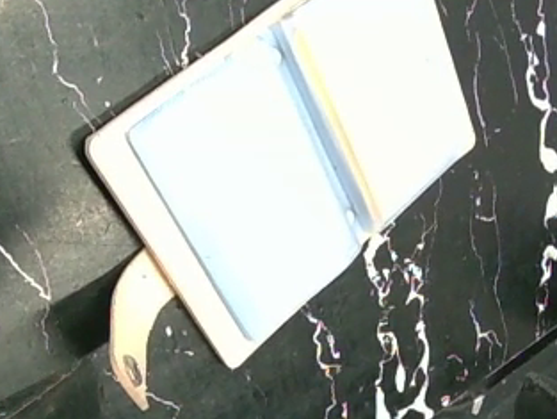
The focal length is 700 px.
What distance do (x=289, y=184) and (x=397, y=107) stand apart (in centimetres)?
6.1

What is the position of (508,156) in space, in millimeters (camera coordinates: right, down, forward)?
(118, -27, 357)

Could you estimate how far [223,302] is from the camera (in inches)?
10.02

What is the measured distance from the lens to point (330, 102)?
0.269m

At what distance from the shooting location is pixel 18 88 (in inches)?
8.30

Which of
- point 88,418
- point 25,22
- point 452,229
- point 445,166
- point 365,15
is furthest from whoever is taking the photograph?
point 452,229

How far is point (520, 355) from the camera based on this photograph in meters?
0.397

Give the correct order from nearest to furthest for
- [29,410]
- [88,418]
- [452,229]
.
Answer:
[29,410] → [88,418] → [452,229]

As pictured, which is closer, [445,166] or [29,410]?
[29,410]

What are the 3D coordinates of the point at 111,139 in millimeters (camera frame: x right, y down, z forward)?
(-52, -21, 224)

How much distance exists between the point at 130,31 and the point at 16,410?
0.146 meters

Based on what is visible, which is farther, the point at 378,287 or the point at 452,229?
the point at 452,229

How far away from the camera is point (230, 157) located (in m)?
0.248

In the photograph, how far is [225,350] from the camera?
10.29 inches

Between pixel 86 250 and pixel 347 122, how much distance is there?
4.34 inches

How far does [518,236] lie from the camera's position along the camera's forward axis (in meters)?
0.375

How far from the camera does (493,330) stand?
375mm

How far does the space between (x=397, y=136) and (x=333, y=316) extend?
0.264 feet

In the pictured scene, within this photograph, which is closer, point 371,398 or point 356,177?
point 356,177

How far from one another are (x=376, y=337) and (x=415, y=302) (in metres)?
0.029

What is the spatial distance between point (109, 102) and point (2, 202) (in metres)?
0.045

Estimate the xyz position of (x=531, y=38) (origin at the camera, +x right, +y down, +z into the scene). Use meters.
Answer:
(0.127, -0.085, 0.354)

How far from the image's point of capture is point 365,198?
0.934 feet
